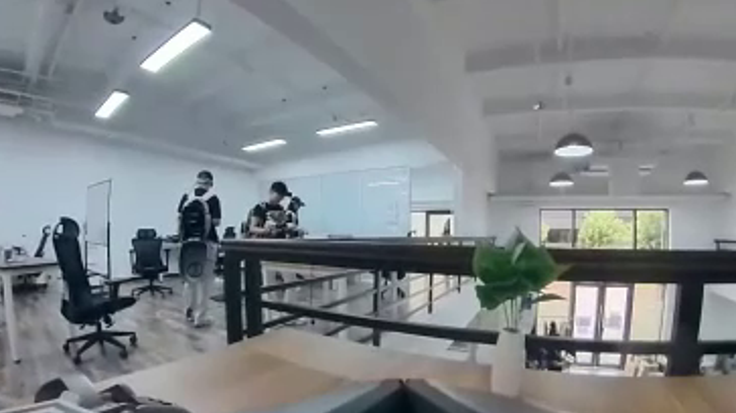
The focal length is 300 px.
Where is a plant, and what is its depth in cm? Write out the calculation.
Position in the image: (513, 272)
Edge pixels: (488, 243), (534, 303)
Size in the image = sqrt((534 - 488)**2 + (303 - 243)**2) = 76 px
Actual size ~ 11.8 cm
Depth = focal length * actual size / size in the image = 300 * 11.8 / 76 = 46.6 cm
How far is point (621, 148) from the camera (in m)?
5.33
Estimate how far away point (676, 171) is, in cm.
497.1
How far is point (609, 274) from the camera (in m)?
0.61
